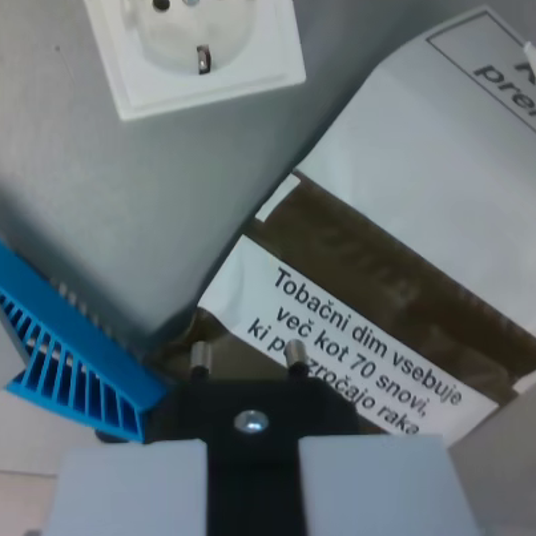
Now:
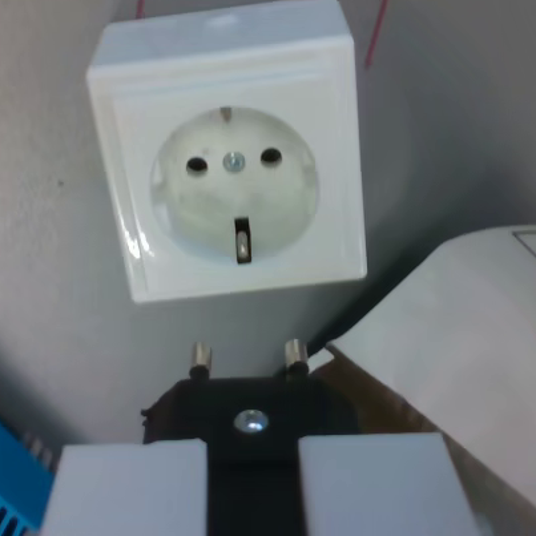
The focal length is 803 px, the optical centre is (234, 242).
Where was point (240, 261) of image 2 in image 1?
[201, 72]
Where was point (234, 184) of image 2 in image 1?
[193, 16]
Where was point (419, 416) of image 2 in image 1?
[378, 230]
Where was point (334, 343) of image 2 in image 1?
[299, 168]
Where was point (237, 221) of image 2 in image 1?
[198, 47]
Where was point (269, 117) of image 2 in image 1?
out of view
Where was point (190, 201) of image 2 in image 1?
[159, 34]
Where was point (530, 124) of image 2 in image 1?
out of view
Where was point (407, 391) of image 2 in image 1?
[365, 207]
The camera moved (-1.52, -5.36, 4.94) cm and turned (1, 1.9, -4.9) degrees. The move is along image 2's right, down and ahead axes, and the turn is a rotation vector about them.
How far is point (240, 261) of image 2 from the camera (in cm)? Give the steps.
Match in image 1: (201, 72)
Lens distortion: small
With the camera's turn undone = (201, 72) rotated by (-1, -1.9, 4.9) degrees = (189, 83)
Parallax in y = 83 − 261 = -178 px
Pixels from centre = 83 − 242 = -159 px
Depth = (focal length × move down − pixels from centre × move ahead) ÷ parallax = (803 × (-5.36) − (-159) × 4.94) ÷ (-178) = (-4304.08 − (-785.46)) ÷ (-178) = -3518.62 ÷ (-178) = 19.8 cm
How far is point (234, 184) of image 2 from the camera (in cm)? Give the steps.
Match in image 1: (193, 16)
Lens distortion: small
With the camera's turn undone = (193, 16) rotated by (-1, -1.9, 4.9) degrees = (185, 27)
Parallax in y = 27 − 184 = -157 px
Pixels from centre = 27 − 242 = -215 px
Depth = (focal length × move down − pixels from centre × move ahead) ÷ parallax = (803 × (-5.36) − (-215) × 4.94) ÷ (-157) = (-4304.08 − (-1062.1)) ÷ (-157) = -3241.98 ÷ (-157) = 20.6 cm
